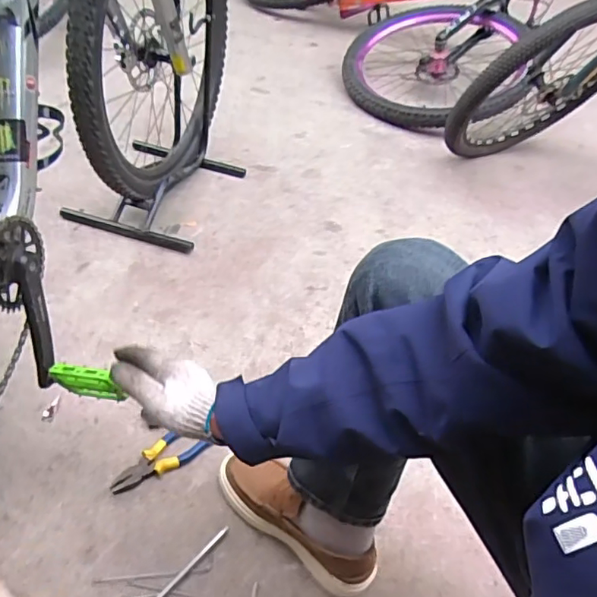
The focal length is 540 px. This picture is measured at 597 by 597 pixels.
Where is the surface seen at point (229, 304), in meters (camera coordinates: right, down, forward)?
(-0.155, 0.014, 1.184)

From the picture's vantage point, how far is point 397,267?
0.53m

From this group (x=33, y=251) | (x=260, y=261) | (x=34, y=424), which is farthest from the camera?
(x=260, y=261)

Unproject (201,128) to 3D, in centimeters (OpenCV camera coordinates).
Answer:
(-27.7, -48.1, 153.5)

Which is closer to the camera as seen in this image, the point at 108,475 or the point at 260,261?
the point at 108,475

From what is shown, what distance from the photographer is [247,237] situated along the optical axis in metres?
1.35

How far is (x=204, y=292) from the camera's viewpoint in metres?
1.20

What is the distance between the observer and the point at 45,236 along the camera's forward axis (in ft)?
4.07

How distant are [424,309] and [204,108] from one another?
1.24m

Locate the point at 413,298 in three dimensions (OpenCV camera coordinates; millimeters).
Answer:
(105, 0, 517)

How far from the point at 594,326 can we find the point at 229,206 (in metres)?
1.21

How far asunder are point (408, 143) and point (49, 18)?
1.26 meters

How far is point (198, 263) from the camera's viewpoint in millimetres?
1267

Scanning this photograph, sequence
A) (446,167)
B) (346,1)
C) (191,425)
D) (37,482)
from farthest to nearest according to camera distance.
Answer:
(346,1) > (446,167) > (37,482) > (191,425)

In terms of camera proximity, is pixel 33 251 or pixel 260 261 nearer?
pixel 33 251

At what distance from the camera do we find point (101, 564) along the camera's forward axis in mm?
768

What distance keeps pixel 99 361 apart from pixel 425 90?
142.4cm

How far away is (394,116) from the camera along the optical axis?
69.22 inches

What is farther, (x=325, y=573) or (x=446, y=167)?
(x=446, y=167)

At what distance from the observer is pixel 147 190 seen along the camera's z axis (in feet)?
4.25

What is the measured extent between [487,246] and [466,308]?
111.3 cm

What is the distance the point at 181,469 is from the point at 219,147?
976mm

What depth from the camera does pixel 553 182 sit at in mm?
1684
